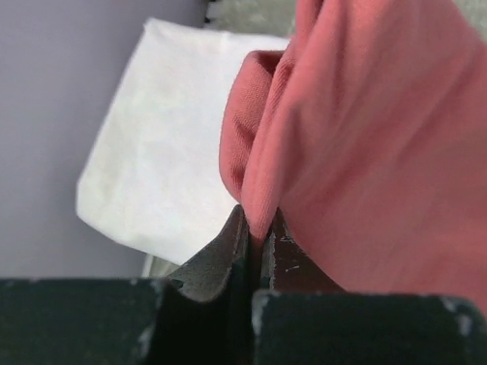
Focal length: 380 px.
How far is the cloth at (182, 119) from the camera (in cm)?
36.5
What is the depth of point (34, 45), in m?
0.349
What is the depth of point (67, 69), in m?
0.380
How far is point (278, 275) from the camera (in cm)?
8.2
